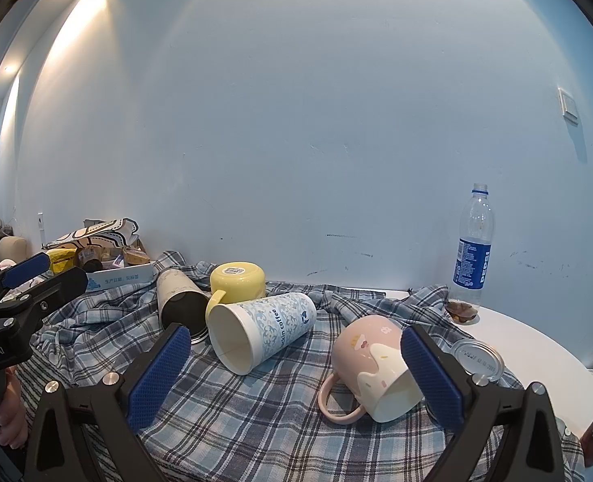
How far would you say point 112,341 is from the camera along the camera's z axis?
28.0 centimetres

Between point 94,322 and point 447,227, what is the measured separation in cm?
68.8

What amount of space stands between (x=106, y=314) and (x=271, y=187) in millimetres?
403

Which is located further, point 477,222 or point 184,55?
point 184,55

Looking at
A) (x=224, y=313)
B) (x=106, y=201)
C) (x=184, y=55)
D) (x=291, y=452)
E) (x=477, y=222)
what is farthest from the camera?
(x=106, y=201)

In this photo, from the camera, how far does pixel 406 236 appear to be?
0.480 meters

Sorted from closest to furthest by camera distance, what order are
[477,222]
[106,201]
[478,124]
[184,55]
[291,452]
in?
[291,452] → [477,222] → [478,124] → [184,55] → [106,201]

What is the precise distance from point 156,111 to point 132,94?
149mm

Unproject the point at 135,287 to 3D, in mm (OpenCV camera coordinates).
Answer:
(-311, 85, 403)

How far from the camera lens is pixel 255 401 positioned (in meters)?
0.220

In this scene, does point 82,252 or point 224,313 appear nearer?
point 224,313

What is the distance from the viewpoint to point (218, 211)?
0.549 metres

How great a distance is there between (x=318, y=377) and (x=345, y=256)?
296mm

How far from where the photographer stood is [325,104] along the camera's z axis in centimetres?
45.3

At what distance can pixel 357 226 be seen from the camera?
0.497 metres

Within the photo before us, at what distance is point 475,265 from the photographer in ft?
1.085

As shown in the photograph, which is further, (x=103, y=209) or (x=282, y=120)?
(x=103, y=209)

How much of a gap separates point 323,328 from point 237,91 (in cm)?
51.5

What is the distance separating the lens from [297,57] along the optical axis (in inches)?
17.15

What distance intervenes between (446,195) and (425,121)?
15.9 cm

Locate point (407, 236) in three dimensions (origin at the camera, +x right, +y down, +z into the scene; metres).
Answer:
(0.228, -0.011, 0.481)

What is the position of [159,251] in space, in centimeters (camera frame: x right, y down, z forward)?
(-37.1, 2.6, 60.4)

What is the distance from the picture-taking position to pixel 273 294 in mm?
428
